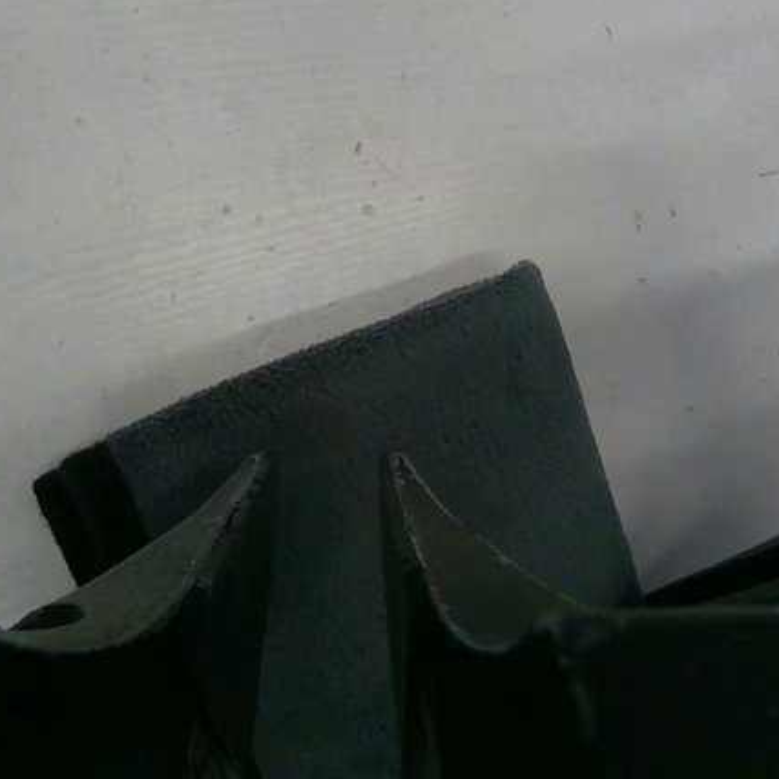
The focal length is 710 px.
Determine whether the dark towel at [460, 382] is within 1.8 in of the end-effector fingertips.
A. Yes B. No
B
